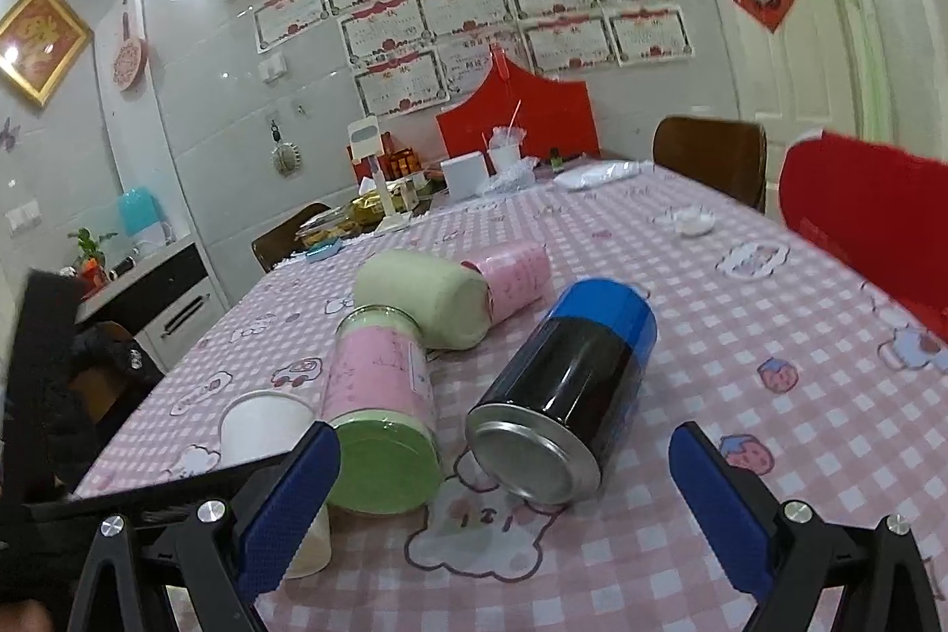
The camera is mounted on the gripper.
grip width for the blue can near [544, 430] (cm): 5.8
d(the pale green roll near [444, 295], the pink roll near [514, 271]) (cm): 6.6
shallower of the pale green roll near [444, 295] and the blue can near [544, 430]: blue can
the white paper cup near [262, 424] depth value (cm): 18.4
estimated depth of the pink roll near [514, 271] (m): 0.324
